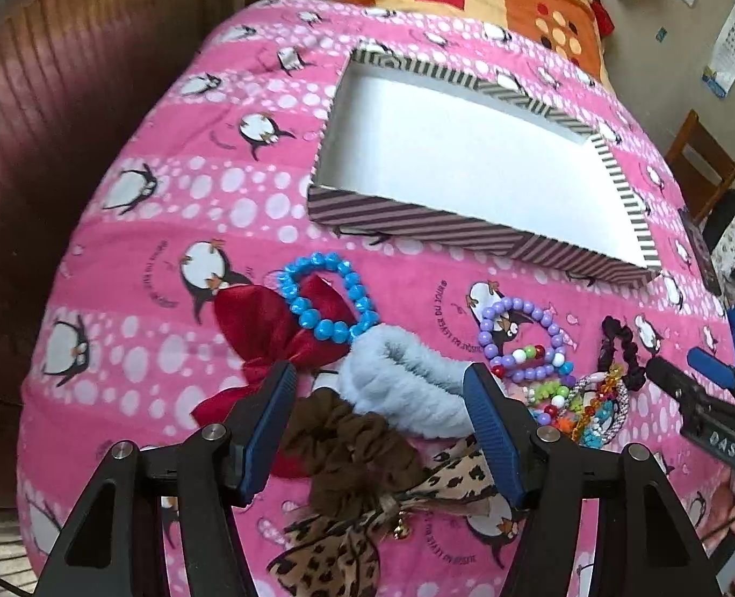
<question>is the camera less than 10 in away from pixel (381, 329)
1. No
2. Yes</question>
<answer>2</answer>
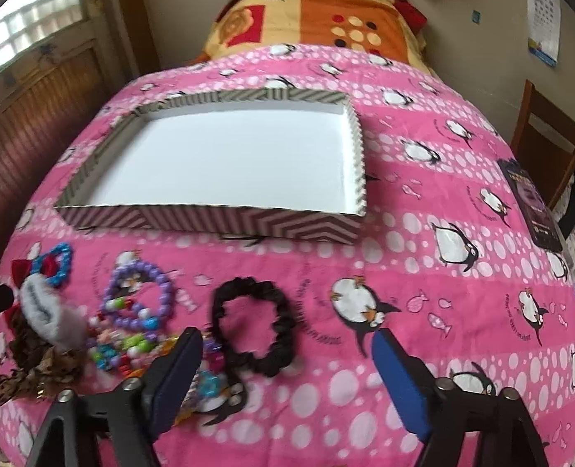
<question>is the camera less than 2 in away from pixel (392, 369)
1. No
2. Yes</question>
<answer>1</answer>
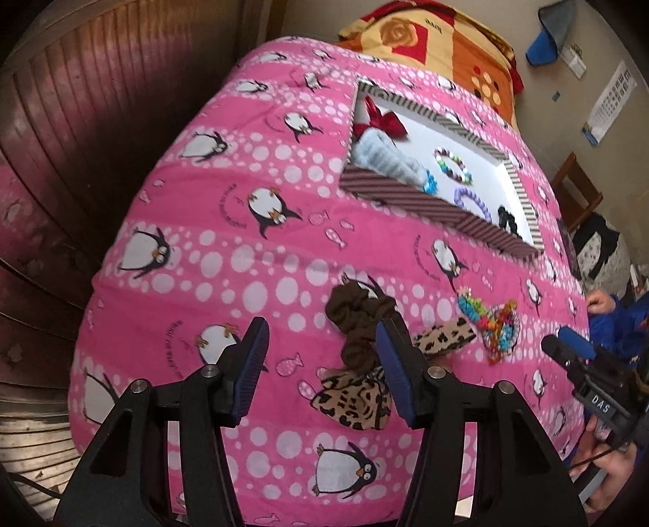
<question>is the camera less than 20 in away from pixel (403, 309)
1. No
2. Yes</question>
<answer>2</answer>
